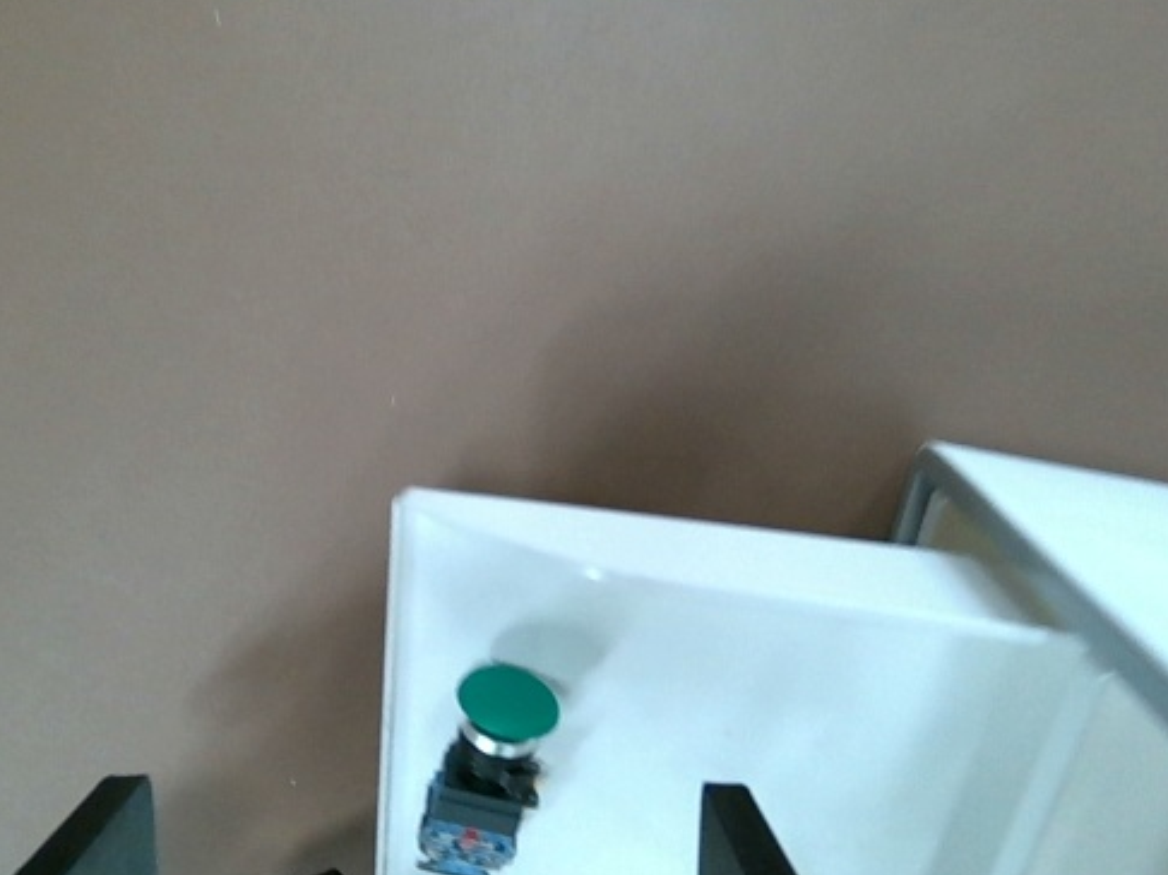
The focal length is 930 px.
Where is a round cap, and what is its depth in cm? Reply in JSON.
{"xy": [503, 698], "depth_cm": 30.9}
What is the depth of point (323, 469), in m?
0.43
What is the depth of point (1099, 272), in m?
0.36
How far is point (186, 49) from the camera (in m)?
0.37
